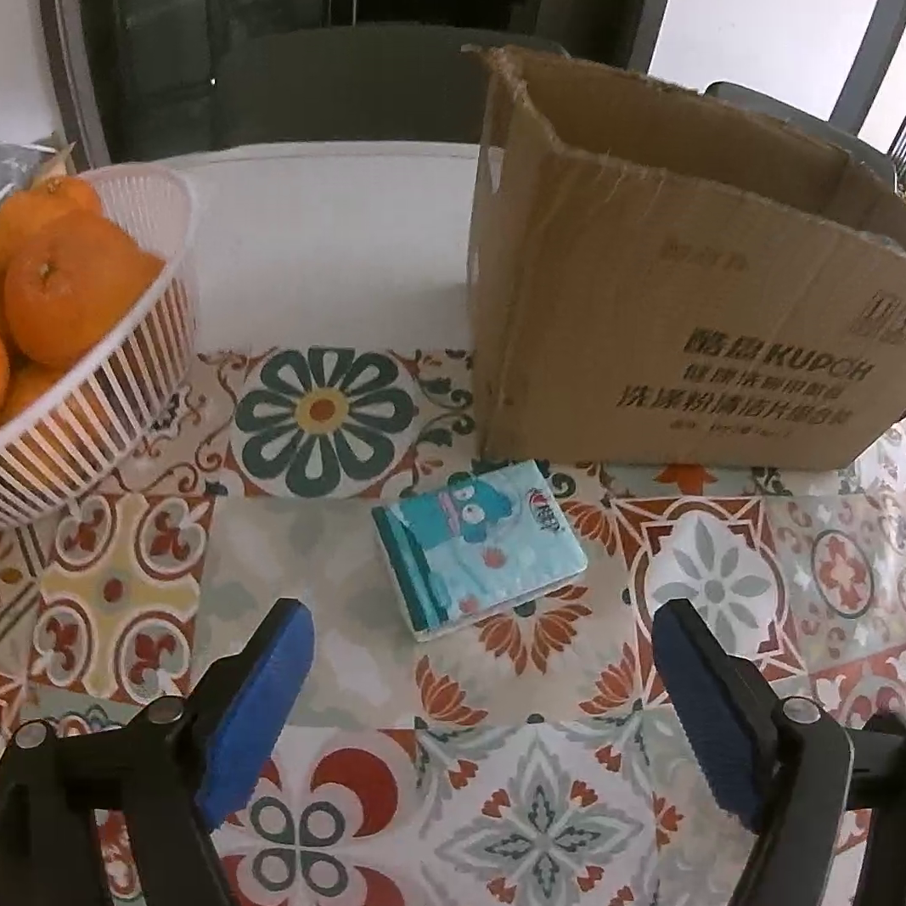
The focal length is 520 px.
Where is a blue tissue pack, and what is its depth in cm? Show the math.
Position in the image: (471, 548)
Endpoints: (391, 574), (561, 512)
Apparent span = sqrt((561 - 391)^2 + (574 - 512)^2) = 181 px
True span: about 7.1 cm
Distance from the camera = focal length * true span / apparent span = 520 * 7.1 / 181 = 20.4 cm
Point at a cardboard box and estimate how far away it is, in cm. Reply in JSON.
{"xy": [693, 284], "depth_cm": 15.5}
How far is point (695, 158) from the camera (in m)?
0.242
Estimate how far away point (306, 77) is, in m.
0.385
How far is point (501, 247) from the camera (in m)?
0.177
